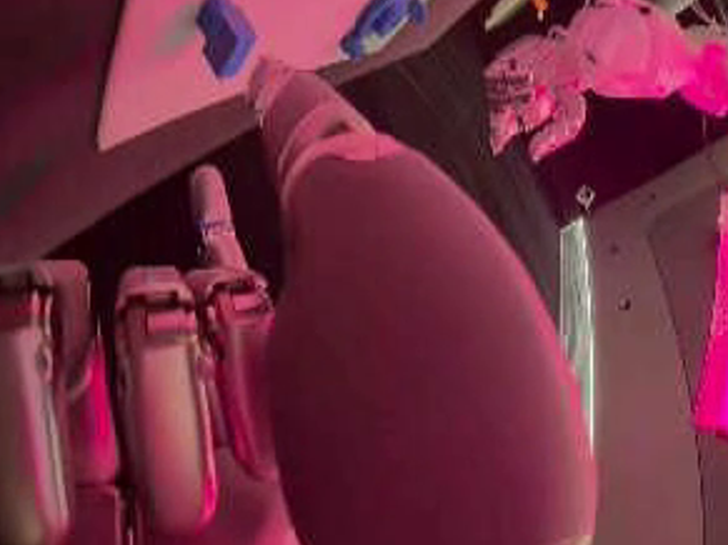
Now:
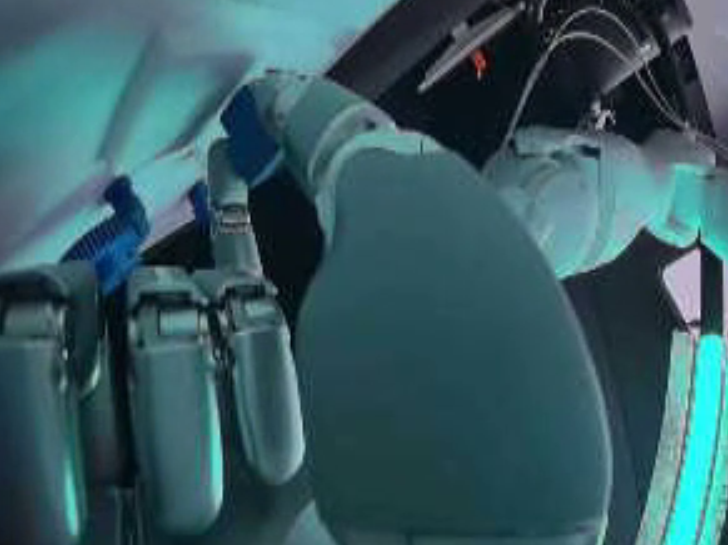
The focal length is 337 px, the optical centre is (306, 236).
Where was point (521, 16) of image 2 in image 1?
out of view
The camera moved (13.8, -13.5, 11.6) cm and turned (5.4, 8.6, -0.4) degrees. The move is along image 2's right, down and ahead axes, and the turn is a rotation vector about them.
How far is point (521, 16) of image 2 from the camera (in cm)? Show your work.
Match in image 1: out of view, so can't triangulate
Depth ≈ 112.7 cm
